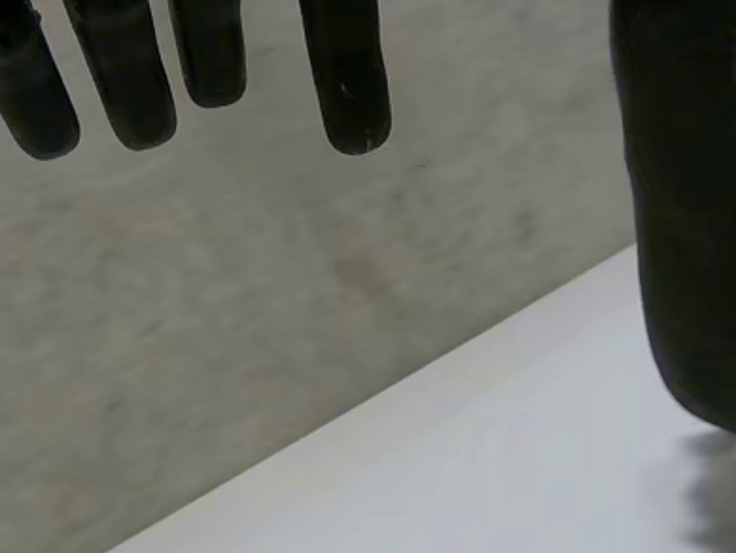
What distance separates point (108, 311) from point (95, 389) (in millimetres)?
63

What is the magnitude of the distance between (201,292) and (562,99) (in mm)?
416

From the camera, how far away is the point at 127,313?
0.595 metres

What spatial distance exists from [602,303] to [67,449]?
1.489ft

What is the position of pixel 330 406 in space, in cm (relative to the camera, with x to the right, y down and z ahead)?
(-3.4, 11.4, 64.9)

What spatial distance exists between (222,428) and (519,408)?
9.93 inches

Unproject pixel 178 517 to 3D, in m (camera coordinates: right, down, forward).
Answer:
(-0.150, 0.191, 0.577)

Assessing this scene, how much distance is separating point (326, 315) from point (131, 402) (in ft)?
0.592

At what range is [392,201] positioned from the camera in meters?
0.688

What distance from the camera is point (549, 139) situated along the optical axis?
2.481 ft

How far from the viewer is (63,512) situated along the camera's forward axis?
22.24 inches

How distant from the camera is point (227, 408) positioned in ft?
2.027

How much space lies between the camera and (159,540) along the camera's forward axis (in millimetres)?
549

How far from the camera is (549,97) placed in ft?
2.494

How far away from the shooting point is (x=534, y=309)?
710mm

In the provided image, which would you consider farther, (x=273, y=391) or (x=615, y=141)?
(x=615, y=141)

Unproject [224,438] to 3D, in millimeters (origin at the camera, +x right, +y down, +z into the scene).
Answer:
(-120, 135, 614)

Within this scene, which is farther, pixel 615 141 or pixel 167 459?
pixel 615 141

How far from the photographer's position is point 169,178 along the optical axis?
616 mm

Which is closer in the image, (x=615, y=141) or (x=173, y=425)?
(x=173, y=425)

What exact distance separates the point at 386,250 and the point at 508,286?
130mm
